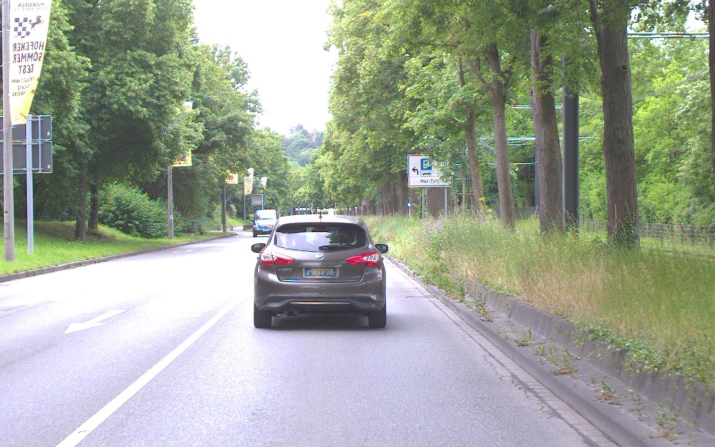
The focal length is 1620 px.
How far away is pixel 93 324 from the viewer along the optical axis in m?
22.8

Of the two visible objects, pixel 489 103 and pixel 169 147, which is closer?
pixel 489 103

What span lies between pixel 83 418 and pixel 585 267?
825cm

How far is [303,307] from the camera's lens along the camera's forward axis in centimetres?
2037

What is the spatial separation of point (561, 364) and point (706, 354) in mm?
4002

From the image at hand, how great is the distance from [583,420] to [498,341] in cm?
766

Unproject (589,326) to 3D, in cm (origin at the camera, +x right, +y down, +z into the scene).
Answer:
(235, 103, 1638)

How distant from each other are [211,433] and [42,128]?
41237mm

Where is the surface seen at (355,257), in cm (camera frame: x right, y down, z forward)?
(-2, 42, 2051)

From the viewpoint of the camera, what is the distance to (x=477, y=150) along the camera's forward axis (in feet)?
184

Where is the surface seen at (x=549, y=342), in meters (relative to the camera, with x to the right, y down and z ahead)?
(2.08, 1.28, 17.55)

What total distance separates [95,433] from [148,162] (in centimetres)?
6829

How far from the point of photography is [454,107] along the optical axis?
2029 inches

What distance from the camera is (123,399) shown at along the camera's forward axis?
13.4 metres

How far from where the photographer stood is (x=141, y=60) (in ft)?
225

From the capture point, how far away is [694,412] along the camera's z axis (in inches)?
421

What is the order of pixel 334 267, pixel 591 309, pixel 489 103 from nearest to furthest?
pixel 591 309
pixel 334 267
pixel 489 103

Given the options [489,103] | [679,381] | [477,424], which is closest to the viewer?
[679,381]

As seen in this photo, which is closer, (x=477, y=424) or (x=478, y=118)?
(x=477, y=424)

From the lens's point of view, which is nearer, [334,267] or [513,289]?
[334,267]

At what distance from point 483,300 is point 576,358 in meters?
11.1

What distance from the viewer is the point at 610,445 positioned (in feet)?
35.8

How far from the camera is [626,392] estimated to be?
12.7 m
